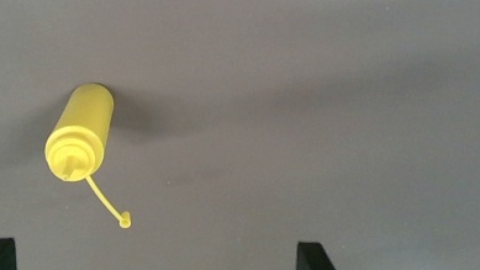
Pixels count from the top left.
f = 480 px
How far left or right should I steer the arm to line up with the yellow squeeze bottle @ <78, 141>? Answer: Left by 0.080 m.
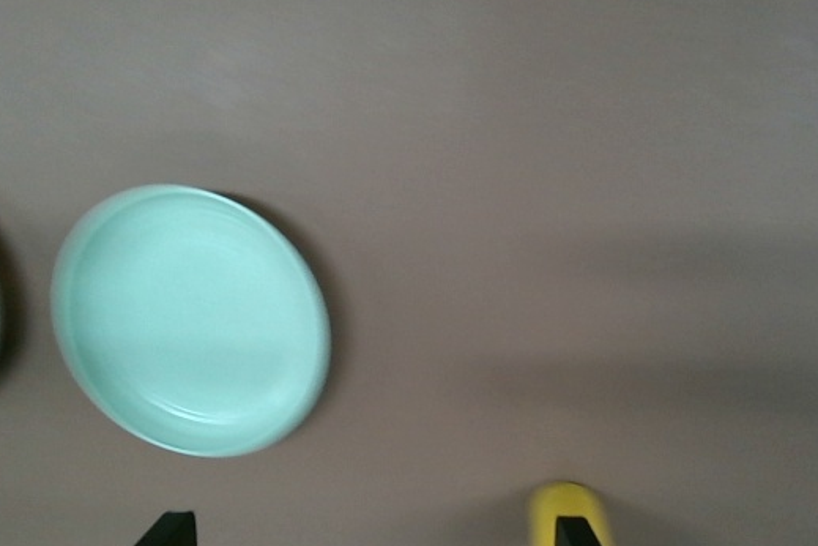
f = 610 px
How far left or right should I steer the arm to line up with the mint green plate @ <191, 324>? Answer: Left by 0.156 m.
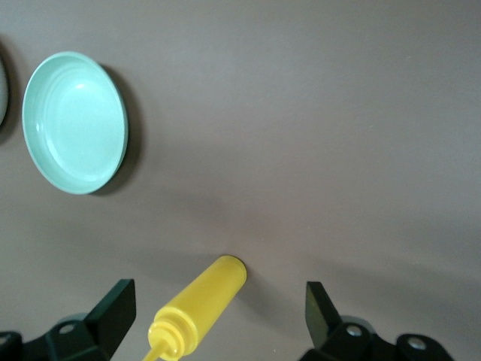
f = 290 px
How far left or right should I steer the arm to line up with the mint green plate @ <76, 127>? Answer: Left by 0.237 m.
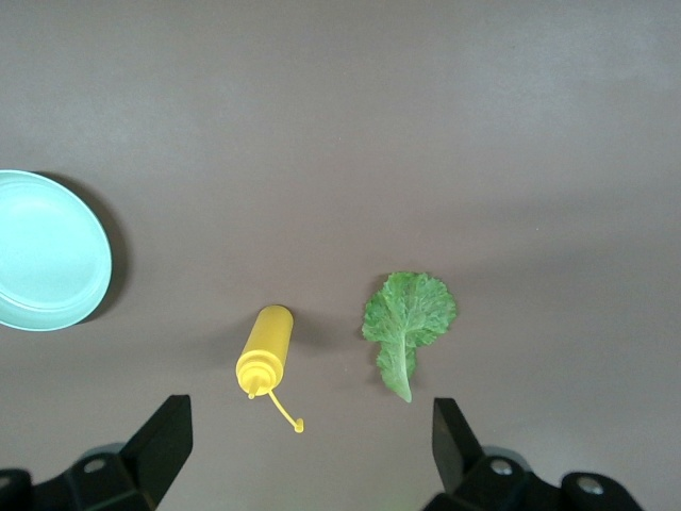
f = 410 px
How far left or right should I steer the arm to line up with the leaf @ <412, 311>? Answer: Right by 0.103 m.
